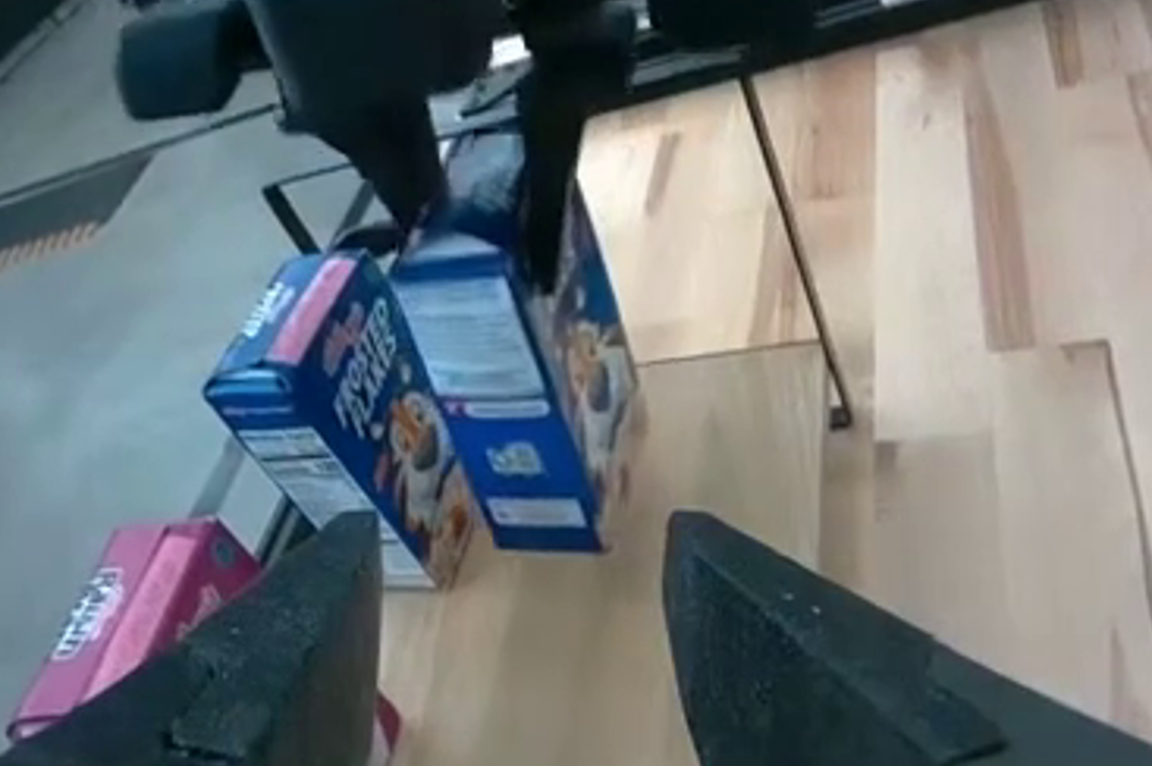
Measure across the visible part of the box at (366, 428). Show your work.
Actual span ≈ 13.1 cm
Edges: (264, 297), (463, 553)
Apparent span = √((463 − 264)² + (553 − 297)²) = 324 px
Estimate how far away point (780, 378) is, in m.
0.406
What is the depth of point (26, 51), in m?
5.913
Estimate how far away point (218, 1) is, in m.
0.280
